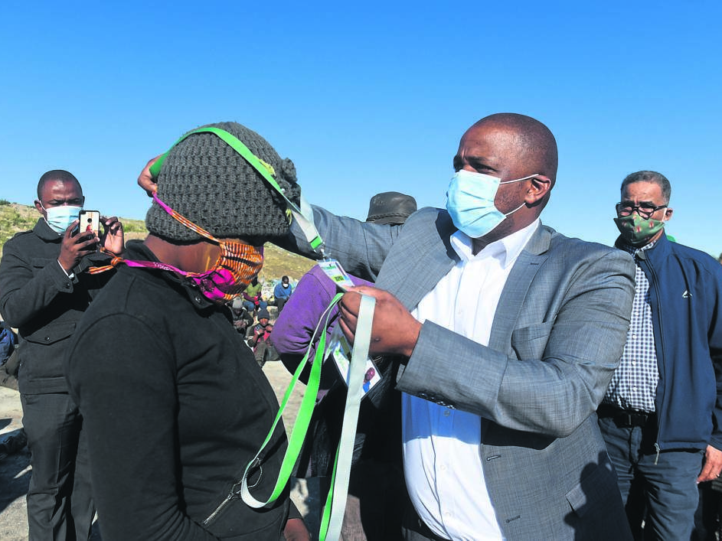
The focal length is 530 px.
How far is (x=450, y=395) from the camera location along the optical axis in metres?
1.58

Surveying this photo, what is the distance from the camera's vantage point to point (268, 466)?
1666 millimetres

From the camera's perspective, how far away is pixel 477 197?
7.25ft

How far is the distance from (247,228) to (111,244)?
2.35 m

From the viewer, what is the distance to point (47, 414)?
11.7ft

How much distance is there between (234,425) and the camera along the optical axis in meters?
1.53

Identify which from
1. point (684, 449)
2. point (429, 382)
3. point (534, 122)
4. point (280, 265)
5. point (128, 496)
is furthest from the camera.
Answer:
point (280, 265)

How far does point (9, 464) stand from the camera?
5811mm

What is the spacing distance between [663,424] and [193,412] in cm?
296

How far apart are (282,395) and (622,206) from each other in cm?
710

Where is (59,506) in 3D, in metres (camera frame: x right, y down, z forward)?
(-2.11, 1.66, 3.66)

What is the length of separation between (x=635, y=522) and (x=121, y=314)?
12.0ft

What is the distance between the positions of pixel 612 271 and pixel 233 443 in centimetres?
134

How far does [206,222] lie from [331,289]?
60.9 inches

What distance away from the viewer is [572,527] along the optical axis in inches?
71.5

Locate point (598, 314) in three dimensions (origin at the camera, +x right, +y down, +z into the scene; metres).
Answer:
(0.76, 0.14, 1.71)

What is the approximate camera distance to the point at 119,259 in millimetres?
1574

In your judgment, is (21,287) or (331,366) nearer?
(331,366)

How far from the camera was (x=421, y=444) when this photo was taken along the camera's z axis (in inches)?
81.6

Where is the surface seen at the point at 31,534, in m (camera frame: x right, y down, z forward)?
(-2.30, 1.84, 3.64)

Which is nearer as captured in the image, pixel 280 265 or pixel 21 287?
pixel 21 287

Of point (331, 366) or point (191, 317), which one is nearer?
point (191, 317)

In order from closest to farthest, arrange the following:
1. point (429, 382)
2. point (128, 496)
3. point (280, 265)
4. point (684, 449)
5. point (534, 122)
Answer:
point (128, 496), point (429, 382), point (534, 122), point (684, 449), point (280, 265)
